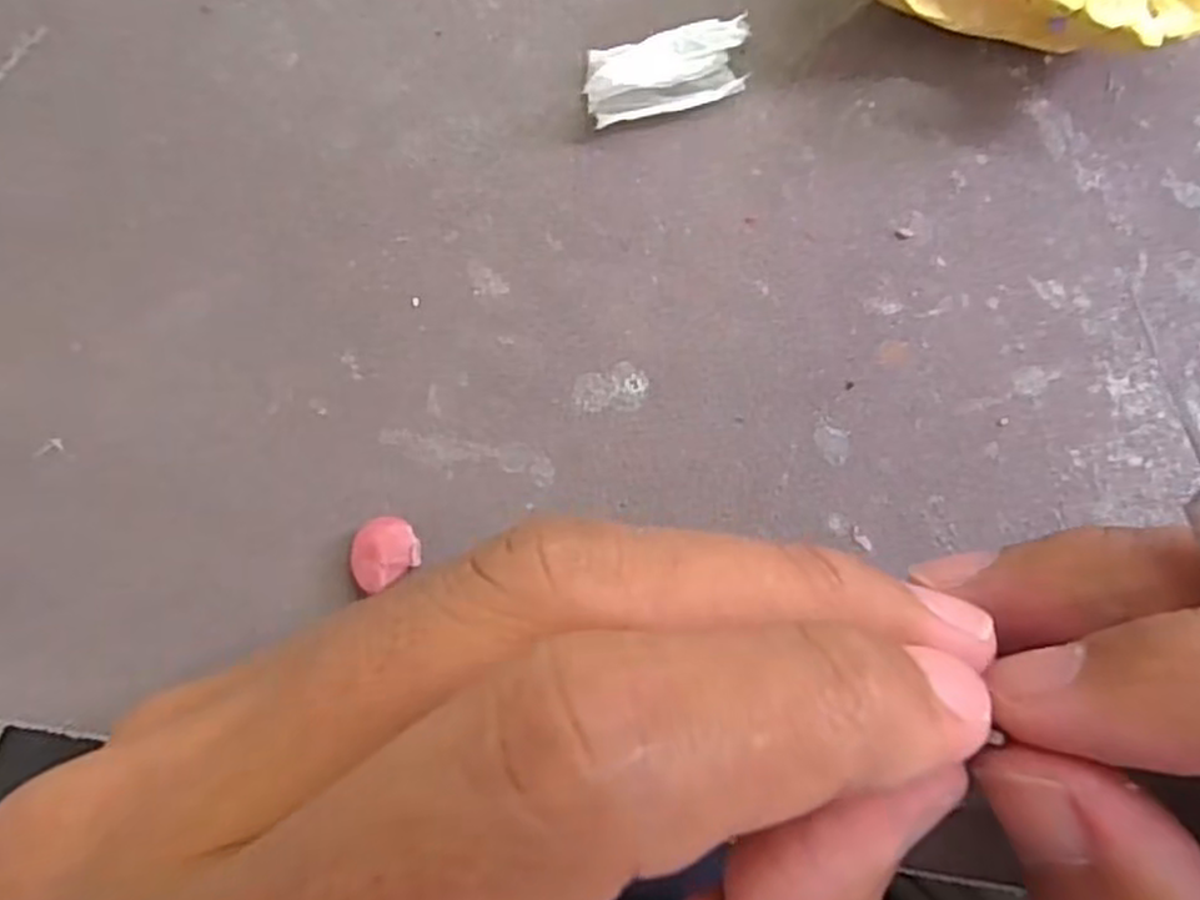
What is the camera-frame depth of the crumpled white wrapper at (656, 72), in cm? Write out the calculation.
Opposite edges: (584, 81), (750, 34)
Actual size across the view ≈ 2.7 cm
Size in pixels = sqrt((750 - 584)^2 + (81 - 34)^2) = 173 px
Focal length ≈ 870 px
Depth = focal length * actual size / size in pixels = 870 * 2.7 / 173 = 13.6 cm
